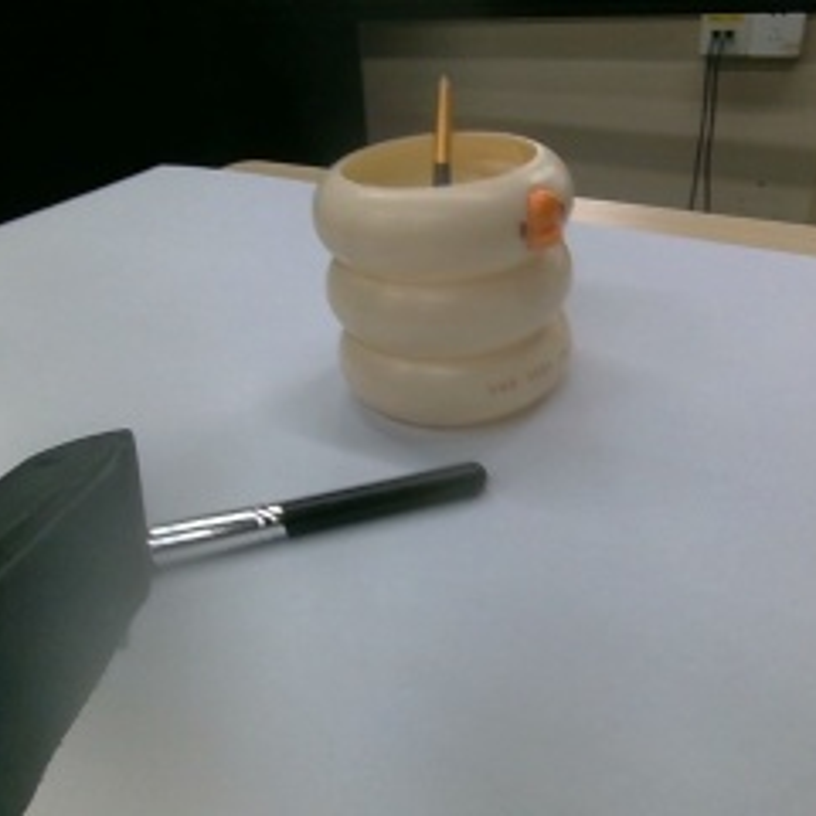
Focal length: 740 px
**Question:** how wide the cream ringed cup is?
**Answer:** 96 mm

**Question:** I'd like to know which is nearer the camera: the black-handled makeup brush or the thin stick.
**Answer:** the black-handled makeup brush

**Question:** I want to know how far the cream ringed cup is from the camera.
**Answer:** 272 mm

